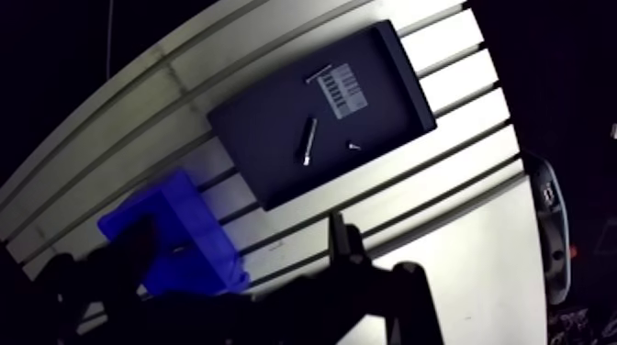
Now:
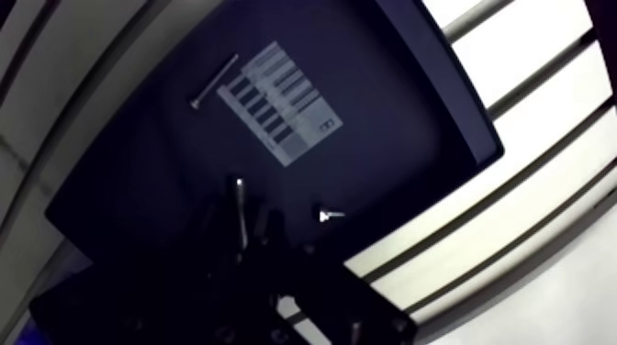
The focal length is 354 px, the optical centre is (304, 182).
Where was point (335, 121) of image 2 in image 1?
[364, 103]
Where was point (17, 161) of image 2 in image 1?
[179, 87]
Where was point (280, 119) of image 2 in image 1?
[341, 97]
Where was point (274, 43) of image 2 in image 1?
[346, 64]
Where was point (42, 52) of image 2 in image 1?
[226, 34]
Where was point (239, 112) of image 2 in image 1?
[324, 89]
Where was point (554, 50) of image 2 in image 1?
[473, 89]
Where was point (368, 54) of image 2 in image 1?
[383, 76]
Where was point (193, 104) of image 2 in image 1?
[307, 80]
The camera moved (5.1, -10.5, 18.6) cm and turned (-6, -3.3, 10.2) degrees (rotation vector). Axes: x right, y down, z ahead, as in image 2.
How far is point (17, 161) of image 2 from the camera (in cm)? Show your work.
Match in image 1: (179, 87)
Lens distortion: too large to triangulate
Depth: about 17.4 cm
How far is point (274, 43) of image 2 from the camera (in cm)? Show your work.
Match in image 1: (346, 64)
Lens distortion: too large to triangulate
Depth: about 14.4 cm
